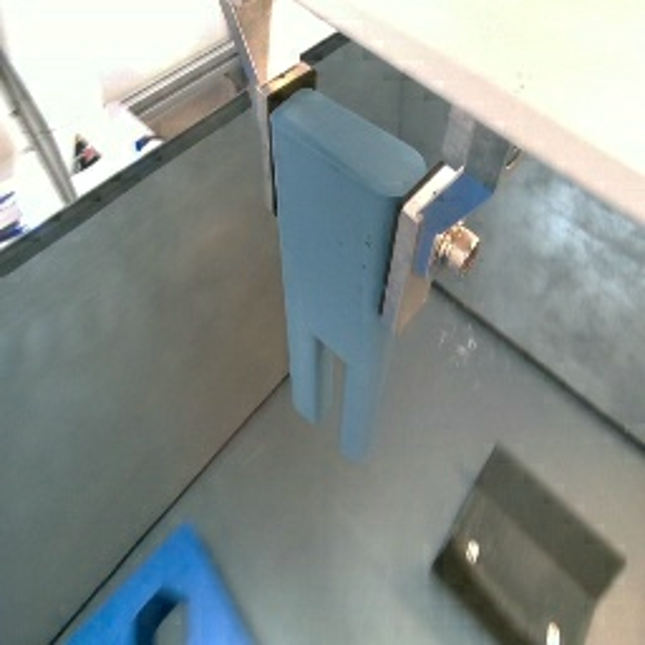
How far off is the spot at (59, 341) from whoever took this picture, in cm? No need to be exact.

33

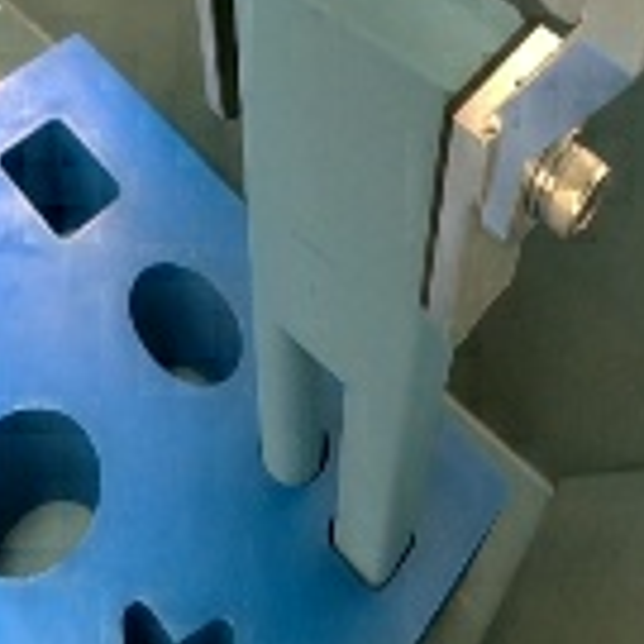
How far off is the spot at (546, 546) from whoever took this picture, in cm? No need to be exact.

29

